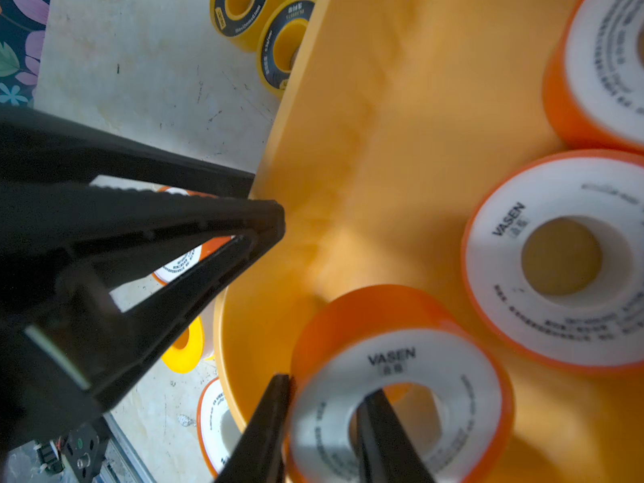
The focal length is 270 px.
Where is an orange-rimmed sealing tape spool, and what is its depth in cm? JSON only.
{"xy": [382, 337], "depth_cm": 6.8}
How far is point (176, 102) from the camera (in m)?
0.237
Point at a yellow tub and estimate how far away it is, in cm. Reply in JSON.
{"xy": [412, 118], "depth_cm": 13.5}
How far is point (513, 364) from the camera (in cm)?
12.0
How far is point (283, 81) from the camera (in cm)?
16.2
